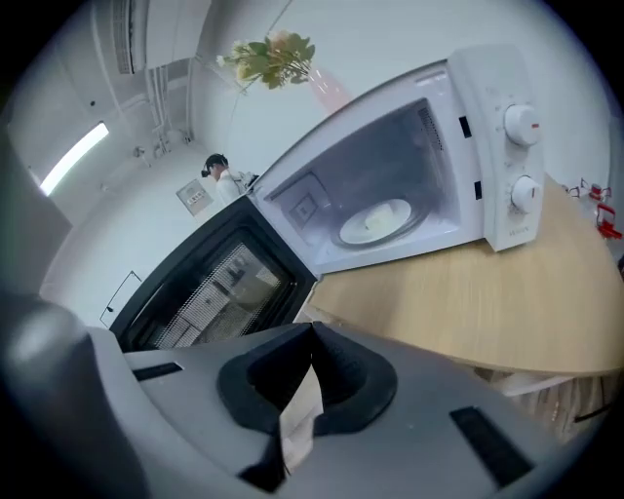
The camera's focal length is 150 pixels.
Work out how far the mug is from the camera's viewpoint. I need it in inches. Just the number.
not visible
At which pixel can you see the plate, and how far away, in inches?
(376, 222), 10.5 inches
